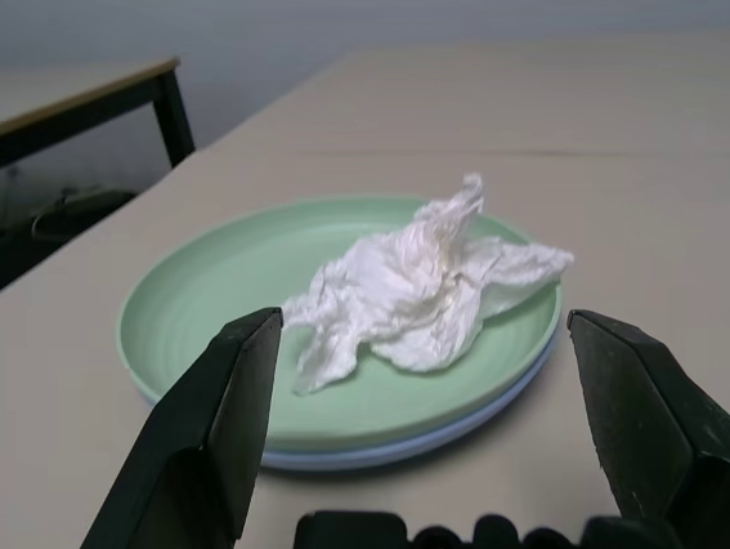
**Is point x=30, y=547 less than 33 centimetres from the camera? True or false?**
true

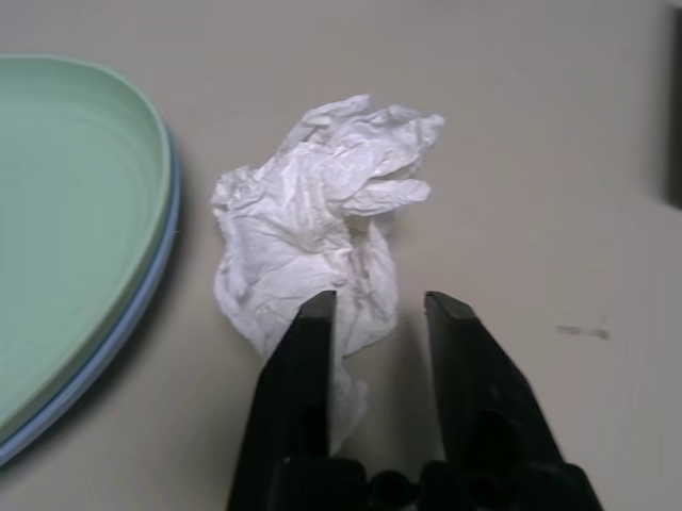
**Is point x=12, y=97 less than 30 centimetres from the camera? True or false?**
true

